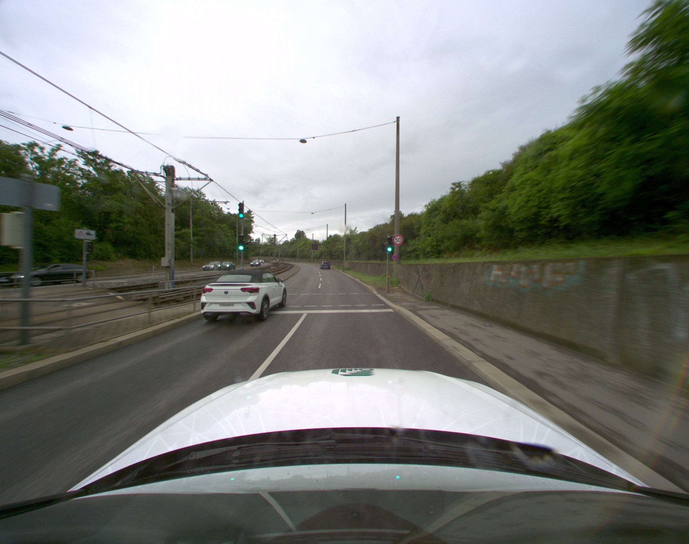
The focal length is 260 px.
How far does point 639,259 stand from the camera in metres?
3.54

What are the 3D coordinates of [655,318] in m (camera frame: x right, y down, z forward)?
(3.90, 0.61, 3.28)

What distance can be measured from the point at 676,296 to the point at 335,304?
9.12 meters

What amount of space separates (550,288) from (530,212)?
11.1 feet

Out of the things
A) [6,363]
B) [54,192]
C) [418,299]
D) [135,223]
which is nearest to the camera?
[6,363]

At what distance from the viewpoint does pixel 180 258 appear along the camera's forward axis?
4202cm

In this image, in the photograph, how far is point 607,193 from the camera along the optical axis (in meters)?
5.35

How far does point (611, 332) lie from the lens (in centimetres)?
381

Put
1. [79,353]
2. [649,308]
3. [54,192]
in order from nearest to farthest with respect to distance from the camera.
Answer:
[649,308]
[79,353]
[54,192]

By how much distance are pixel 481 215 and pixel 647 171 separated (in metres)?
4.80

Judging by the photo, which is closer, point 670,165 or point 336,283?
point 670,165

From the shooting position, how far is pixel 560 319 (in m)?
4.69

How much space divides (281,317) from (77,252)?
2910 cm

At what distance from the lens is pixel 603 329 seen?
3.91m

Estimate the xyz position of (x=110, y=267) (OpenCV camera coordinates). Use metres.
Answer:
(-25.09, -0.36, 27.10)

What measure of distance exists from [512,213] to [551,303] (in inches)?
170

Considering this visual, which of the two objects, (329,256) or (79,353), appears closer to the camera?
(79,353)

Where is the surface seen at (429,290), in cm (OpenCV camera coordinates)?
(353, 89, 1142)

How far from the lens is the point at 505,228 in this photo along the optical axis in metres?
9.56

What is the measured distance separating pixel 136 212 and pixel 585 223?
143 ft

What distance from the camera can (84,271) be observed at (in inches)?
549

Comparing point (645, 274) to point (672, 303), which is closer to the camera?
point (672, 303)

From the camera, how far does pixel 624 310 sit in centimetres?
365
